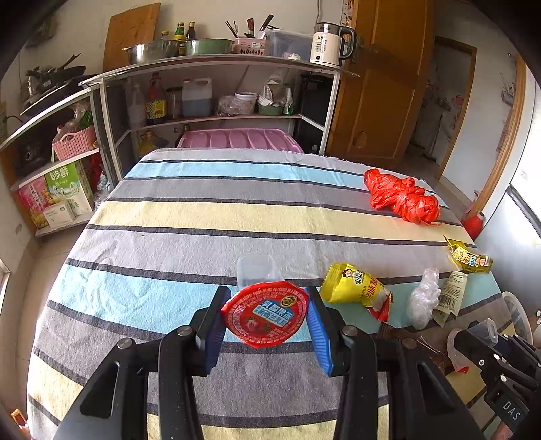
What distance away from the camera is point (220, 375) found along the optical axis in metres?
0.10

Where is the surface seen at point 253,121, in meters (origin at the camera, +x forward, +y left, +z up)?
(1.043, 0.081, 0.655)

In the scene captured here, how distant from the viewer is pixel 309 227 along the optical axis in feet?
0.67

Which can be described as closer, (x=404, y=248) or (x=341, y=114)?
(x=404, y=248)

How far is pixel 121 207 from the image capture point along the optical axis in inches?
7.90

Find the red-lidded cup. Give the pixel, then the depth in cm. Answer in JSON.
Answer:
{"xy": [265, 313], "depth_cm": 9.9}

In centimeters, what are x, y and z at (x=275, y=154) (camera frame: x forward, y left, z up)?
(31.9, -1.2, 13.3)

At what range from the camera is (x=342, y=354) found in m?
0.07

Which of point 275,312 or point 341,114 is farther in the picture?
point 341,114

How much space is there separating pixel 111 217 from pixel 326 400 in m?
0.27

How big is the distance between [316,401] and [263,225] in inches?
6.23

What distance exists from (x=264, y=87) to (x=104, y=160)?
32.33 inches

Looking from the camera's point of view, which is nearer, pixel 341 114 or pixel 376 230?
pixel 376 230

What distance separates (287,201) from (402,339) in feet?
0.62

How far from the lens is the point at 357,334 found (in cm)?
7.2

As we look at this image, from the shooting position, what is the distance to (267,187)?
250mm

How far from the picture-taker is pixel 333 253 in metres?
0.18

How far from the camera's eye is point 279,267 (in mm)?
167
